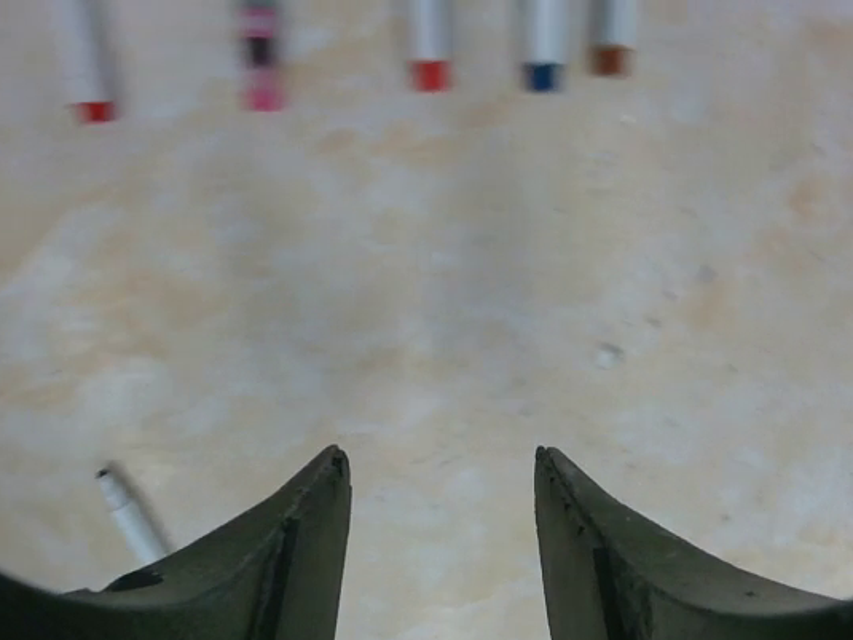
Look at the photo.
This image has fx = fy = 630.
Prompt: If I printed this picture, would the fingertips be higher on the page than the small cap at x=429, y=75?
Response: no

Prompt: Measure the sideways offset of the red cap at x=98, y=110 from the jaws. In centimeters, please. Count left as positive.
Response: +10.1

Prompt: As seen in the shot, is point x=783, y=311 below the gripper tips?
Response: no

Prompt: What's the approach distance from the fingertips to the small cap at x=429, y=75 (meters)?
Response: 0.101

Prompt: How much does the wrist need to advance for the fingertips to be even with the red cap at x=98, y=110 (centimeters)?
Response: 9.2

